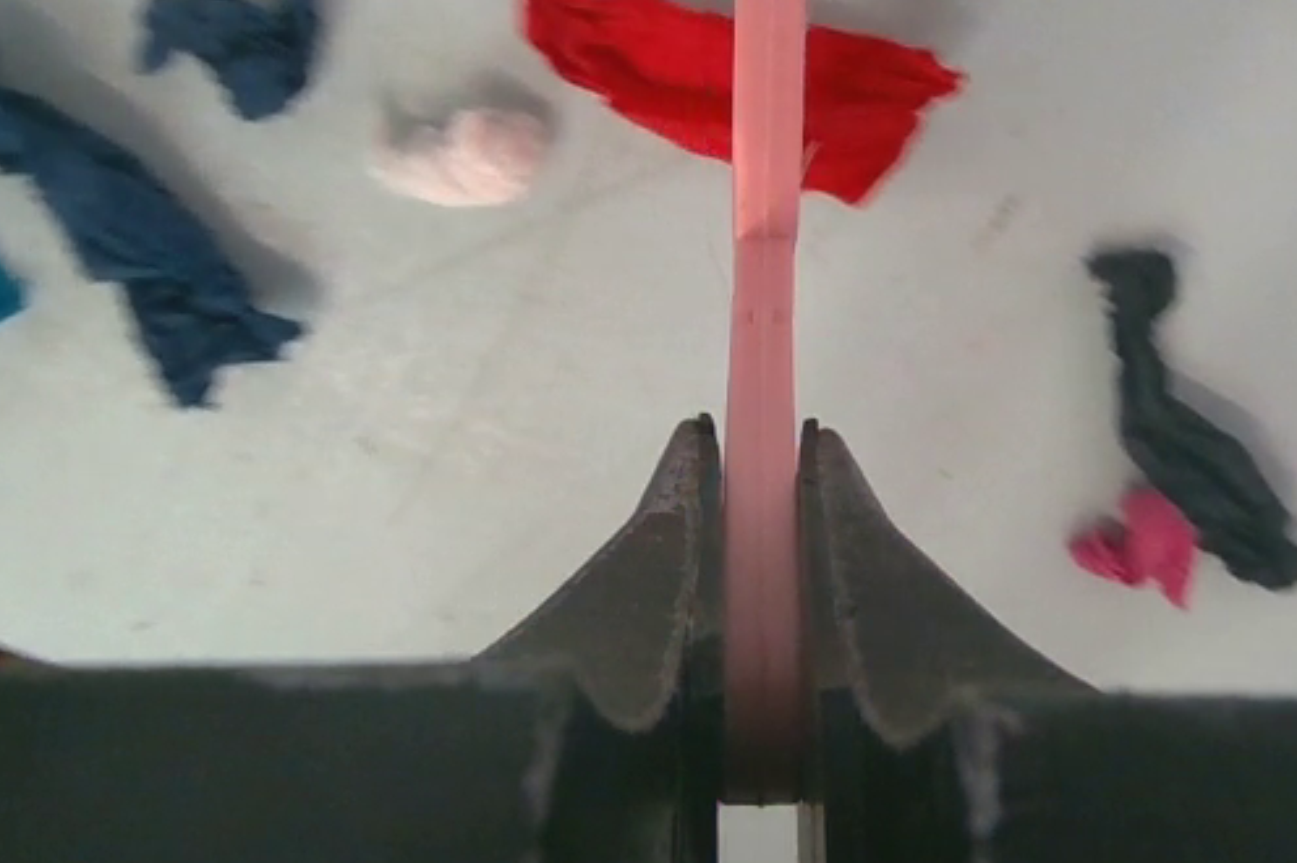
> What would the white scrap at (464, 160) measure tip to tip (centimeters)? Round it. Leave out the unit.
5
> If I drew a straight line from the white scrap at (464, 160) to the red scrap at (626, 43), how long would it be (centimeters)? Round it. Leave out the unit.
5
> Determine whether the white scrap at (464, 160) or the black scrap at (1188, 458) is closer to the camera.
white scrap
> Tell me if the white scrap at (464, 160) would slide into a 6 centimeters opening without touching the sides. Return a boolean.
true
